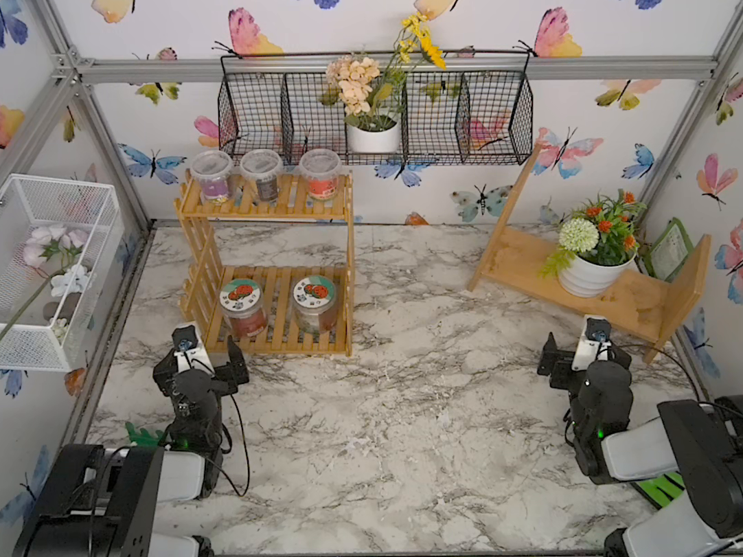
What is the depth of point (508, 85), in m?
0.96
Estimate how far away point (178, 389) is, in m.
0.70
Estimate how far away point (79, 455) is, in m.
0.49
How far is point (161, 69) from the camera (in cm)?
95.0
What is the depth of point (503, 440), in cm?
90.7
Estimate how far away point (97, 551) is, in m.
0.43
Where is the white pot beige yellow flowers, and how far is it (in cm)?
(369, 88), 83.7 cm
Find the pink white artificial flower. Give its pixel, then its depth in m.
(49, 248), 0.755 m
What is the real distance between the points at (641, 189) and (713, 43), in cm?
33.9
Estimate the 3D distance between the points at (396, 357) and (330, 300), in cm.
17.4
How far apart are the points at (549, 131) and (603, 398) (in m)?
0.60
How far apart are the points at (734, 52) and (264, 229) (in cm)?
99.0
